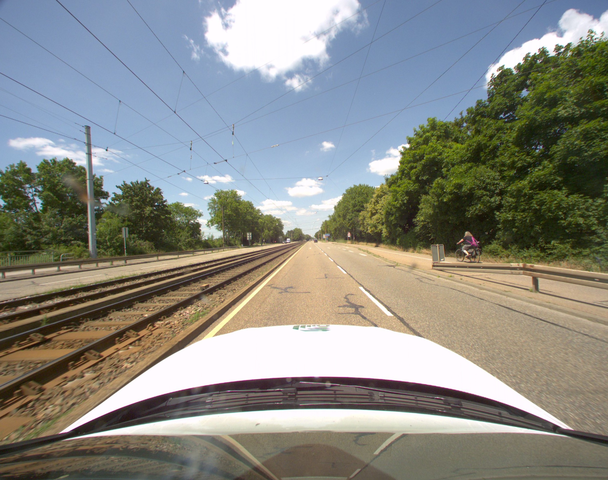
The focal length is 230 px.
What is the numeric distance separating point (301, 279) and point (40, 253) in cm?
2512

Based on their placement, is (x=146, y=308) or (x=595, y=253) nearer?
(x=146, y=308)

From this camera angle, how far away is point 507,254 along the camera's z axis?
11.5 meters

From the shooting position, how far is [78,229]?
2320 centimetres

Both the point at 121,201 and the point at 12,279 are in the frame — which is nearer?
the point at 12,279

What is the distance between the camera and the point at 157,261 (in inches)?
956

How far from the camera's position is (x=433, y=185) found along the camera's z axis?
15.0 meters

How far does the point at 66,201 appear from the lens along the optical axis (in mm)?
23381

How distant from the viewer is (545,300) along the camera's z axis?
5.26m

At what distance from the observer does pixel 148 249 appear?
3019cm

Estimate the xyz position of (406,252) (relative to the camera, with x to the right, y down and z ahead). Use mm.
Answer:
(9500, 1352, 21937)

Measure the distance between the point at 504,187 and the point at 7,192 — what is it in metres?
38.2

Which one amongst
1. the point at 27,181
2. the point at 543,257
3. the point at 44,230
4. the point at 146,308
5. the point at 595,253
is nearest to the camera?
the point at 146,308

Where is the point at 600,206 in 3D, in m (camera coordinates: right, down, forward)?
(10.61, -1.16, 8.26)

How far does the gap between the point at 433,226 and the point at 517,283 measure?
37.5 ft

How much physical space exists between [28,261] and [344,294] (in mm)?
23555

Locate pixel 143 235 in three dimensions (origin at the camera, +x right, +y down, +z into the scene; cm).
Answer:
(-2186, -42, 3025)

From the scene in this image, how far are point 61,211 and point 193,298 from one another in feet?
93.4

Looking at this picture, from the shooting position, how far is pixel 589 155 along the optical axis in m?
8.24

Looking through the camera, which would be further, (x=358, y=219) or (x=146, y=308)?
(x=358, y=219)

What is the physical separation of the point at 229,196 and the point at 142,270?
51.6 m

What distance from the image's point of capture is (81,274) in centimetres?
1555

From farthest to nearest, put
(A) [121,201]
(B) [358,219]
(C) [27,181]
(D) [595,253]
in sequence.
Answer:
1. (B) [358,219]
2. (A) [121,201]
3. (C) [27,181]
4. (D) [595,253]
